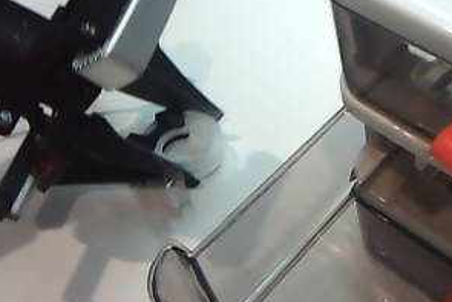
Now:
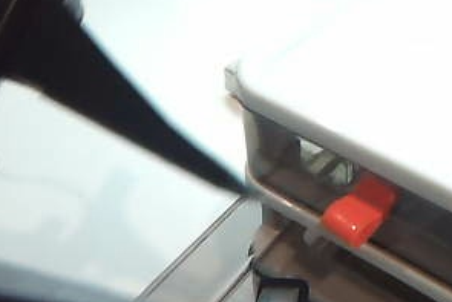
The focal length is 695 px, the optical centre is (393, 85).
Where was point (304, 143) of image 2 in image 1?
[411, 48]
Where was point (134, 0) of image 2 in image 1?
out of view
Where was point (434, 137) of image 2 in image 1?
out of view
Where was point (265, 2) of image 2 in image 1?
out of view
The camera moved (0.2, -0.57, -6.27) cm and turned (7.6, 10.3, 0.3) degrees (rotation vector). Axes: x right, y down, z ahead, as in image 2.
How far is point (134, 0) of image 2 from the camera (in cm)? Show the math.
Match in image 1: out of view, so can't triangulate
Estimated depth ≈ 73.1 cm
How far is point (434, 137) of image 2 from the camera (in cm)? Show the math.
Match in image 1: out of view, so can't triangulate
Estimated depth ≈ 23.8 cm
